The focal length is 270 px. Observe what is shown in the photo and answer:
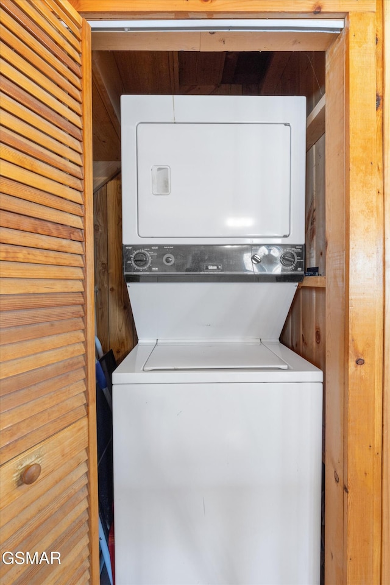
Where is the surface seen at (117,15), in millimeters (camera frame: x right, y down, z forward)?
(-247, -881, 852)

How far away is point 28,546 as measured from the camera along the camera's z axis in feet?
2.19

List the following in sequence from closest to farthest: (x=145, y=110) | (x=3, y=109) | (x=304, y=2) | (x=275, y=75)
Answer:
(x=3, y=109), (x=304, y=2), (x=145, y=110), (x=275, y=75)

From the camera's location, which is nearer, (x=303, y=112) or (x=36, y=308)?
(x=36, y=308)

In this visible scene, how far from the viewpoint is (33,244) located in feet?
2.29

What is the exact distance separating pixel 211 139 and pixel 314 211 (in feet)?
2.01

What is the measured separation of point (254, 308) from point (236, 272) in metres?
0.23

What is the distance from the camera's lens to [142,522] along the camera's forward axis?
3.24ft

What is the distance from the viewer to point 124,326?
1.88 m

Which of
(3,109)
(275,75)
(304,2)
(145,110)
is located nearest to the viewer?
(3,109)

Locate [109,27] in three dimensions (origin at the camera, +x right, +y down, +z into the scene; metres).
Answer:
(-0.28, -0.88, 0.89)

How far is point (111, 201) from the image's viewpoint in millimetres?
1834

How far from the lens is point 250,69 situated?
1.77 m

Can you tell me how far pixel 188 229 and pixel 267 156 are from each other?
48 cm

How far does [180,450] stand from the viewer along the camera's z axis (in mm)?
977

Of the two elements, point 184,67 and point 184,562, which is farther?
point 184,67

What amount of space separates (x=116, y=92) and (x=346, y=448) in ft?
6.15

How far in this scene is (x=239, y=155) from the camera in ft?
3.89

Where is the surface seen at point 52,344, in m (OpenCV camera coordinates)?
(-0.40, 0.15, 0.75)

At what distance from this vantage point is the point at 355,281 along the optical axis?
0.88 m

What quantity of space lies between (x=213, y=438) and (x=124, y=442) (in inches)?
12.7

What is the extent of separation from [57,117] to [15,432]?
850 mm
